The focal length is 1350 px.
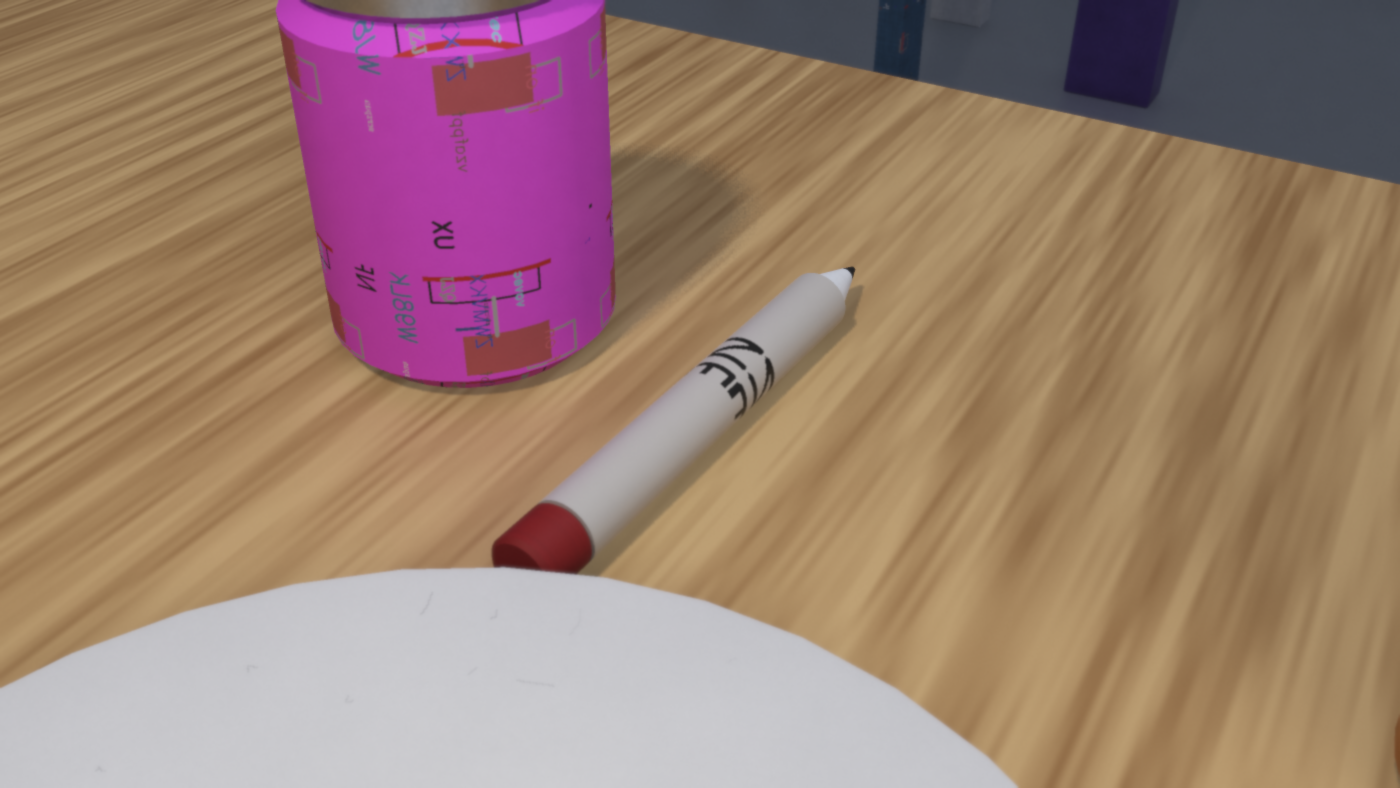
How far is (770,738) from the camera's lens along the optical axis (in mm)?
218

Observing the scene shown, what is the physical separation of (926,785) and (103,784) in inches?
5.05

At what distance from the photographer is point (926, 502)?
0.28 m

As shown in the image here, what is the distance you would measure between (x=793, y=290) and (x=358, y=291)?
0.334ft

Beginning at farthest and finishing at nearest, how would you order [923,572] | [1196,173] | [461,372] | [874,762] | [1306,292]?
1. [1196,173]
2. [1306,292]
3. [461,372]
4. [923,572]
5. [874,762]

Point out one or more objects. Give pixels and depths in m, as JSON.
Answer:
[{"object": "marker", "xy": [673, 431], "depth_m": 0.281}]

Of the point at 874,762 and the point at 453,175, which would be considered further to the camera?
the point at 453,175

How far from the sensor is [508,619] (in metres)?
0.24

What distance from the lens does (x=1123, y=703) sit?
240 millimetres

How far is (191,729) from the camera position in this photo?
0.721 ft

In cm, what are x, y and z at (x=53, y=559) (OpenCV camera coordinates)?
(-12.9, 3.3, 26.9)

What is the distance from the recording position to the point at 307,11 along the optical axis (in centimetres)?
27.5

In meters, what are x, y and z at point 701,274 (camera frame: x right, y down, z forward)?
(0.000, -0.032, 0.362)

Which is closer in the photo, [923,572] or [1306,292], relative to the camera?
[923,572]

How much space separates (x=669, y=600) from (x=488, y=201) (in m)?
0.10

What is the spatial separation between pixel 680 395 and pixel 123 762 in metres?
0.13

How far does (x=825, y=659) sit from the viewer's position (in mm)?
228

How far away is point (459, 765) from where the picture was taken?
0.22 meters
